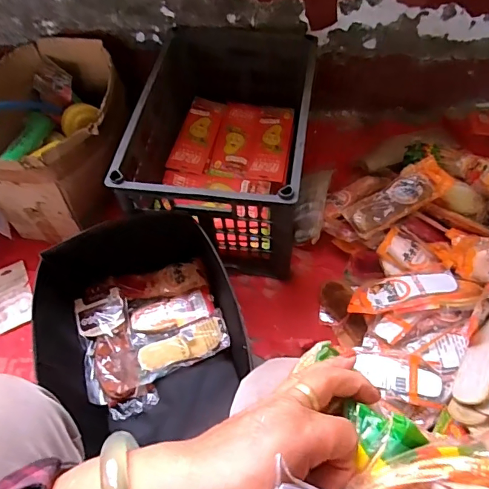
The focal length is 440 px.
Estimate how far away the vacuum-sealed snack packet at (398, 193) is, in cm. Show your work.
Opposite edges: (351, 225), (443, 170)
Actual size ≈ 22.8 cm
Apparent size = √((443 - 351)² + (225 - 170)²) = 107 px
Distance from the camera = focal length · actual size / apparent size = 440 · 22.8 / 107 = 93.8 cm
